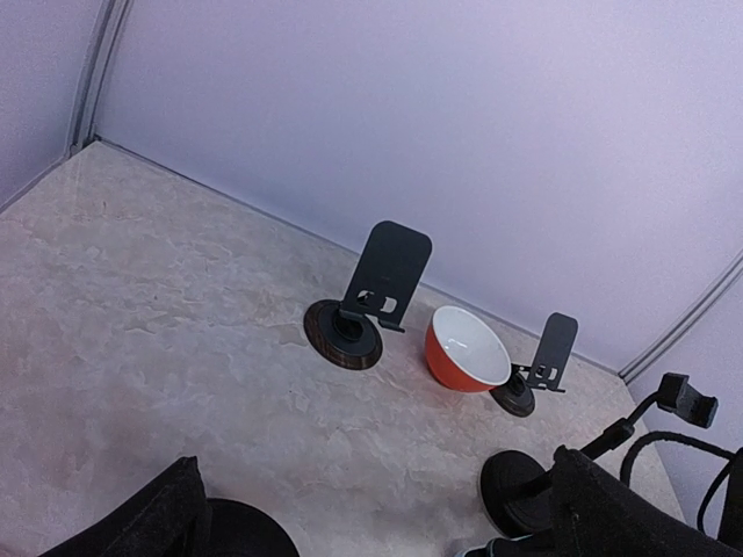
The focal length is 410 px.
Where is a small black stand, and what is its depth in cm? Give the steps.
Pixel: (341, 333)
Edge pixels: (325, 358), (424, 235)
Span in the image = √((424 - 325)² + (358 - 235)²) = 158 px
Real span ≈ 15.3 cm
Depth = focal length · real span / span in the image = 410 · 15.3 / 158 = 39.7 cm
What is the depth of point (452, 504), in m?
0.336
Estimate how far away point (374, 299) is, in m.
0.394
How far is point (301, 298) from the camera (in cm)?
44.1
